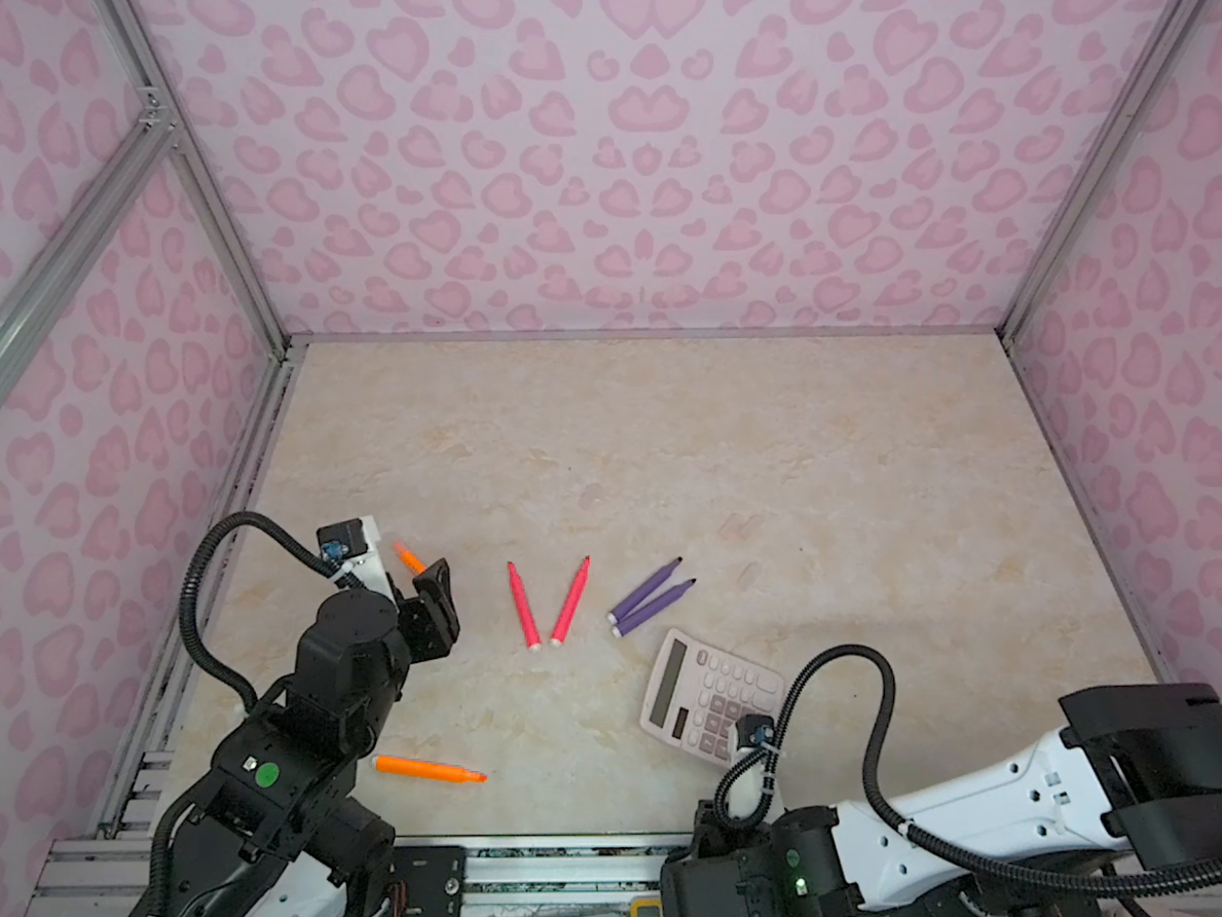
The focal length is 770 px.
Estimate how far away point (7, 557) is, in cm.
73.1
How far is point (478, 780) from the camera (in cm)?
81.1
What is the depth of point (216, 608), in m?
0.962
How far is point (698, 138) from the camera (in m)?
1.015
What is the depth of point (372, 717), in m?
0.578
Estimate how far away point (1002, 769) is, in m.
0.472
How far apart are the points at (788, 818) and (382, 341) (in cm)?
92.3
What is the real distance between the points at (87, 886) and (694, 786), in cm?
61.1
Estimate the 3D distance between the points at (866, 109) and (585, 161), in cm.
36.9
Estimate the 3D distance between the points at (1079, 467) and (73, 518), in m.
1.290
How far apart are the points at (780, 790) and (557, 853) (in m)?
0.245
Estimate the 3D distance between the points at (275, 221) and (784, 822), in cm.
97.9
